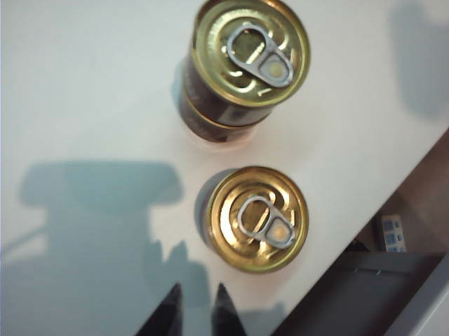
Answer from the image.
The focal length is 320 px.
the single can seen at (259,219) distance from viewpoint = 6 inches
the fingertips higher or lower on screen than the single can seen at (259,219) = lower
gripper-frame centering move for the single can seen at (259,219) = 1 inch to the right / 1 inch down
